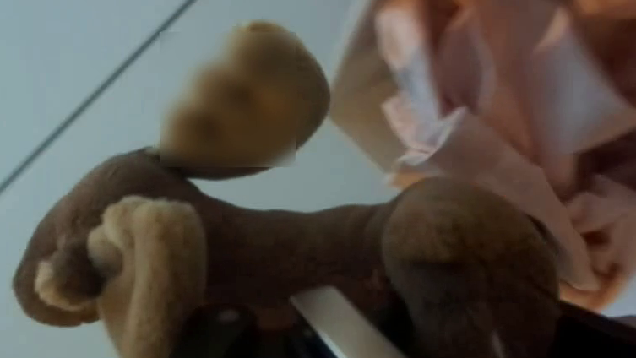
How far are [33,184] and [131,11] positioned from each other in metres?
0.21

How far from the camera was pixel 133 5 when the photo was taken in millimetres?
688

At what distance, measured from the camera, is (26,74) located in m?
0.68

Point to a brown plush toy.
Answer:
[293,245]

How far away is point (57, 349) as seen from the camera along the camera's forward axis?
2.188 ft

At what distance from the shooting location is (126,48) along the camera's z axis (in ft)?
2.25

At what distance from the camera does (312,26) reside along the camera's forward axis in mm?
688

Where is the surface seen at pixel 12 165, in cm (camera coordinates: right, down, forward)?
(-32.4, -1.3, 67.7)

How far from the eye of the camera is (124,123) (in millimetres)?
678

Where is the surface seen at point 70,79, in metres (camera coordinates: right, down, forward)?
(-0.264, -0.106, 0.684)

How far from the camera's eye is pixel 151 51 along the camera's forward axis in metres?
0.68

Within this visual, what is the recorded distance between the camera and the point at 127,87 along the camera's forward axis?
0.68m

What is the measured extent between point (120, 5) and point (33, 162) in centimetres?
19.3

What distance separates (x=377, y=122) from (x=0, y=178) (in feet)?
1.40
